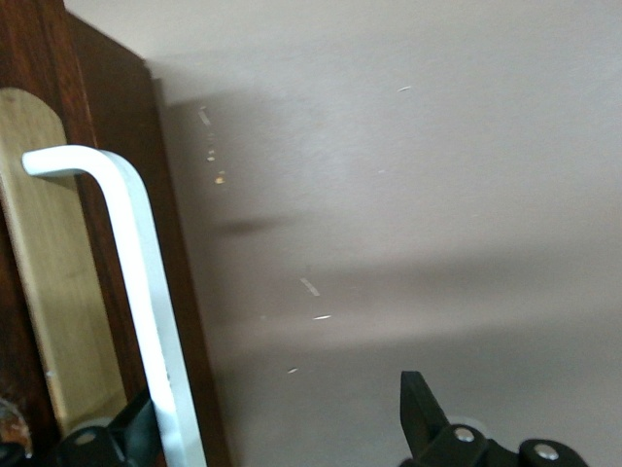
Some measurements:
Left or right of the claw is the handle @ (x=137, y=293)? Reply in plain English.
With respect to the fingers, the handle @ (x=137, y=293) is located on the left.
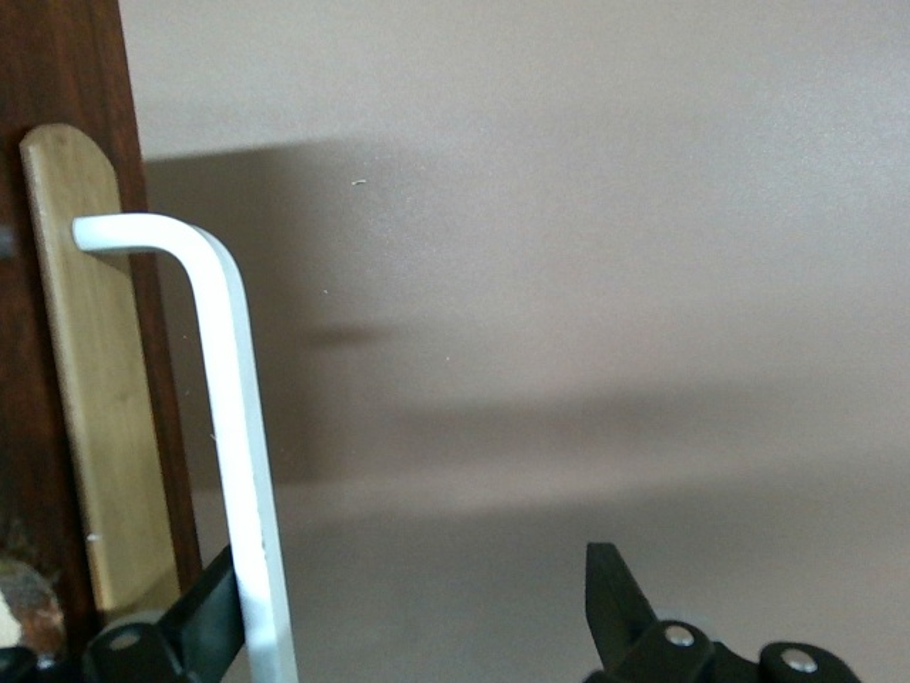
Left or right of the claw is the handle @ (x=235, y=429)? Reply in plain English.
With respect to the fingers, the handle @ (x=235, y=429) is located on the left.
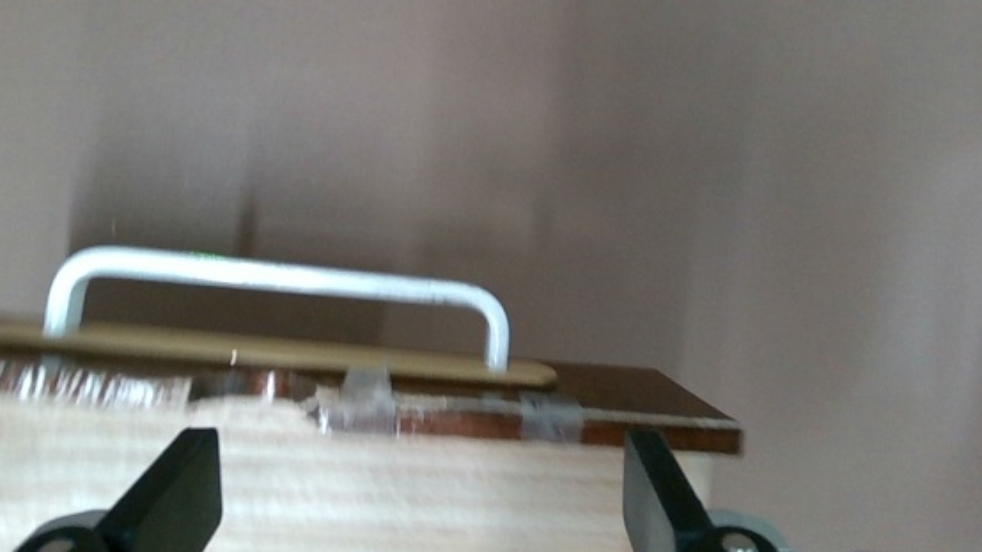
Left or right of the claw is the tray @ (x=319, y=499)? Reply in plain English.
With respect to the fingers, the tray @ (x=319, y=499) is located on the left.
